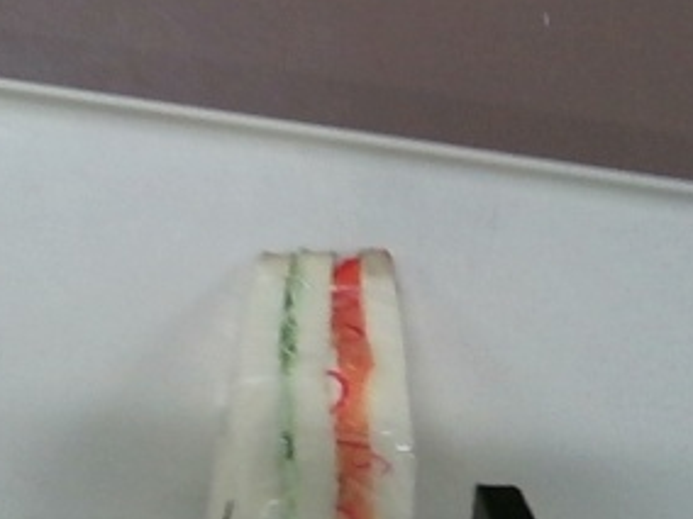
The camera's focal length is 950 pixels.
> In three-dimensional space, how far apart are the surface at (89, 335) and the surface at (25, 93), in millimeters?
86 mm
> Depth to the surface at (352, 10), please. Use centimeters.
33.6 cm
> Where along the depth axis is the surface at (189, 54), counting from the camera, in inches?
13.0 in
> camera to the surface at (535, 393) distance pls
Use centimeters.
34.0 cm
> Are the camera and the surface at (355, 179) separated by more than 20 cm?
yep
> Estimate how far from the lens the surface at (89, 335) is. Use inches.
12.7 in
